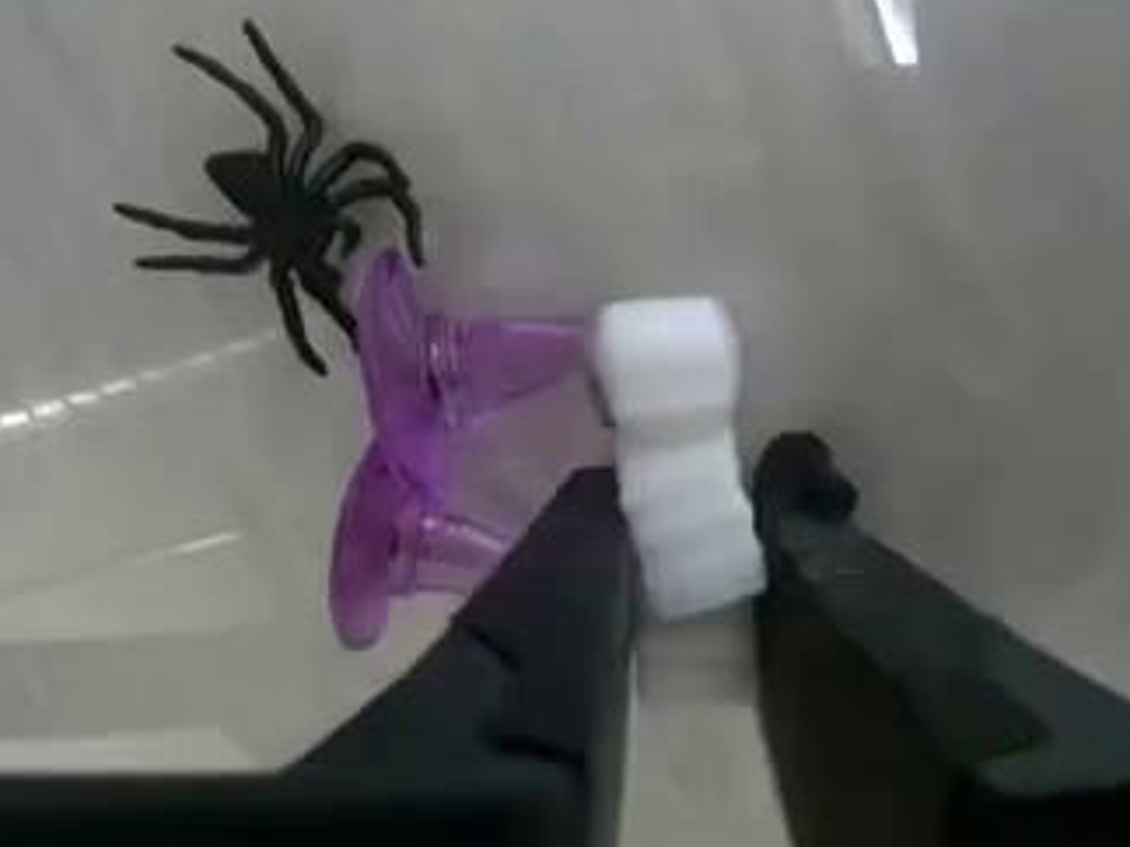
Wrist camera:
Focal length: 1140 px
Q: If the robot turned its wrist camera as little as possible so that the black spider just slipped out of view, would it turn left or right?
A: right
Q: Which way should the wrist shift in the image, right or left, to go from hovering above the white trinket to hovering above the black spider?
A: left
